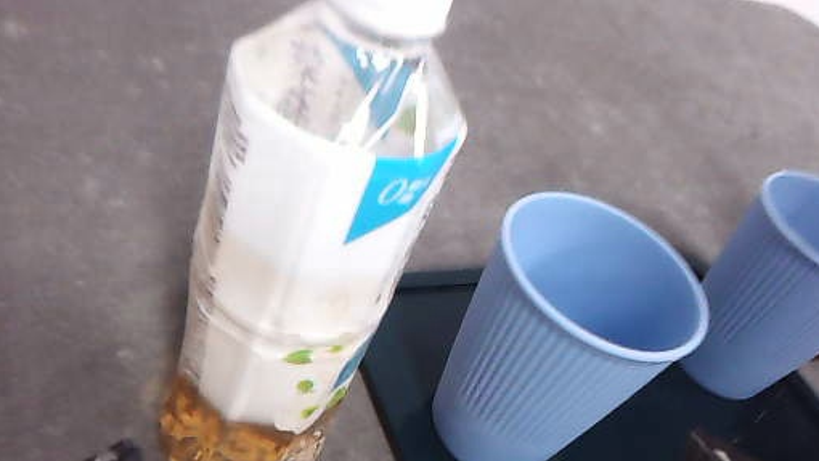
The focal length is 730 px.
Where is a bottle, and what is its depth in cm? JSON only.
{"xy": [341, 132], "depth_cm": 16.6}
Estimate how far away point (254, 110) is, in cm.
16.5
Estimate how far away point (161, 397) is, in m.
0.297
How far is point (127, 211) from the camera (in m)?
0.356
